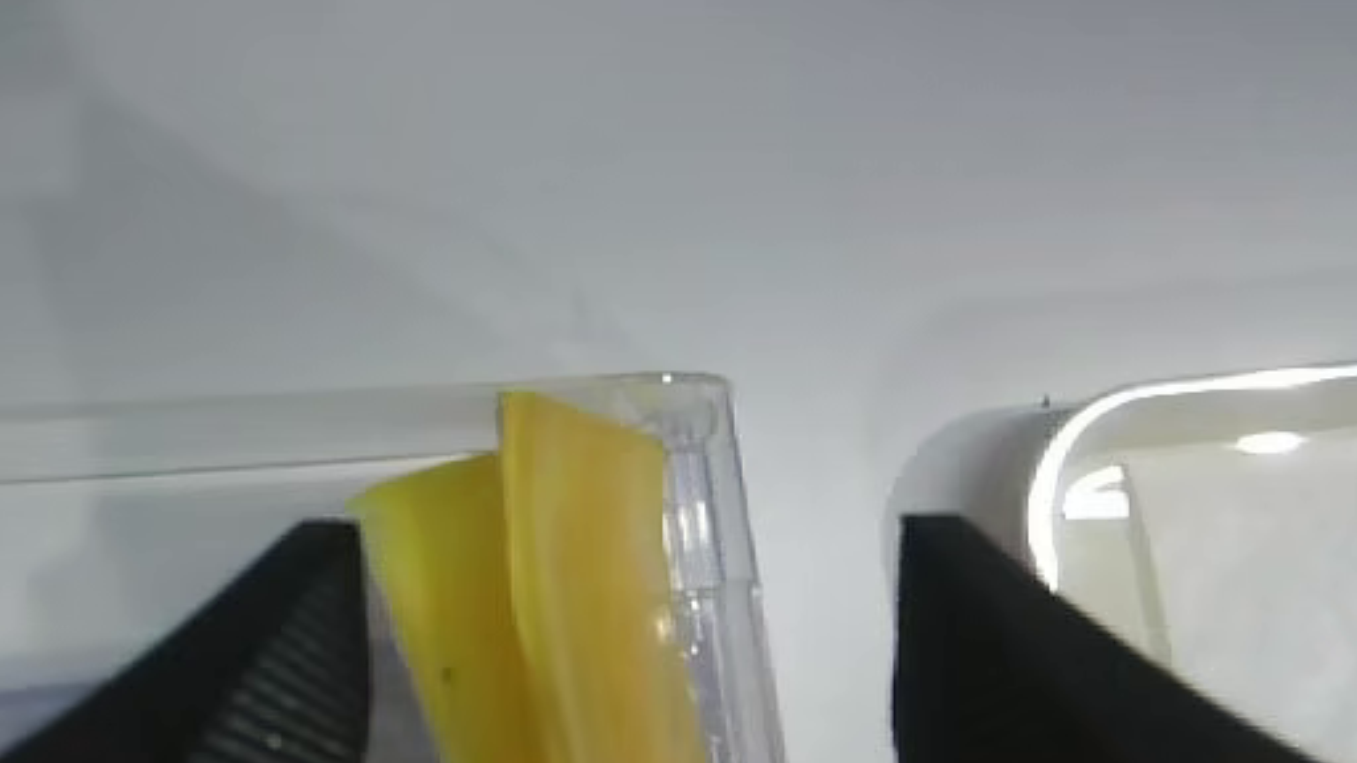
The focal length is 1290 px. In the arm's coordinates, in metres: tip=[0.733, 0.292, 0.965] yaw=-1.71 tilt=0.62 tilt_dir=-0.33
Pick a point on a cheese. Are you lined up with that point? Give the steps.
Cheese: at (581, 716)
Where the gripper would land if lowered vertically: (568, 615)
Error right in the picture ≈ 0.002 m
Error up in the picture ≈ -0.015 m
Picture right, in the arm's axes = (cos(yaw), sin(yaw)) = (cos(-1.71), sin(-1.71)) = (-0.139, -0.990)
Picture up, in the arm's axes = (-sin(yaw), cos(yaw)) = (0.990, -0.139)
Move = error right · picture right + error up · picture up = 0.002 · (-0.139, -0.990) + (-0.015) · (0.990, -0.139) = (-0.015, 0.000) m
New position = tip + move = (0.733, 0.292) + (-0.015, 0.000) = (0.718, 0.292) m
Distance to move = √((-0.015)² + 0.000²) = 0.015 m
Lined up (within 0.02 m)? 0.015 < 0.02, so yes
